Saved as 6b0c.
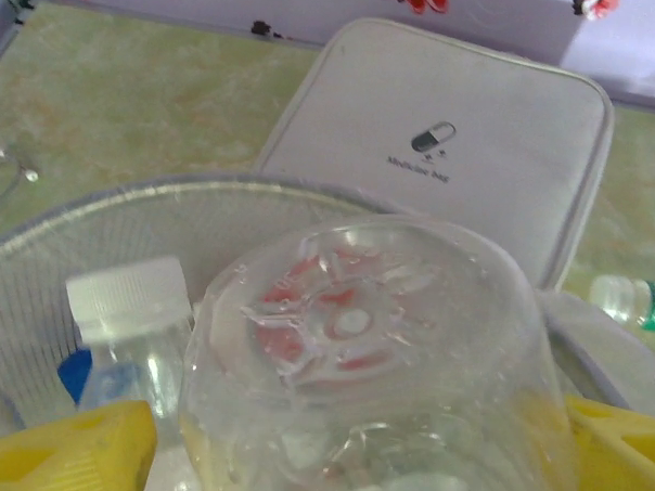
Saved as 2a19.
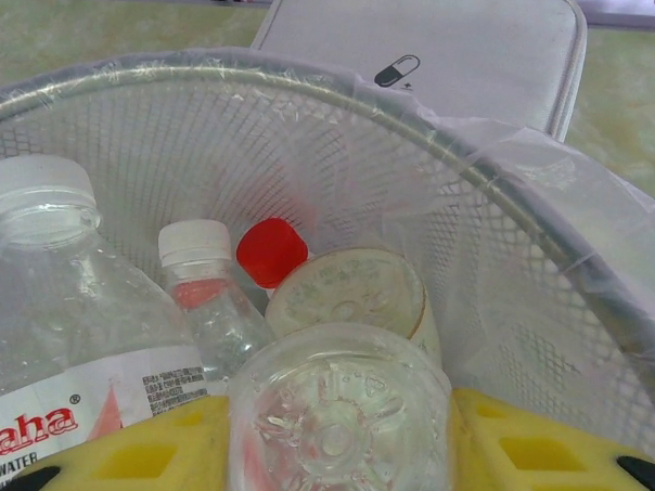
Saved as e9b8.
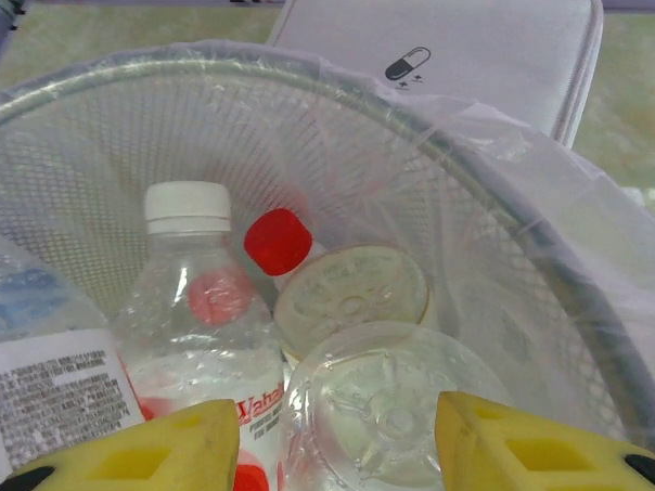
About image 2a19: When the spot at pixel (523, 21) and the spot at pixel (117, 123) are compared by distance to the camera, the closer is the spot at pixel (117, 123).
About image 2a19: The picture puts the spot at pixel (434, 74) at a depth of 32.3 cm.
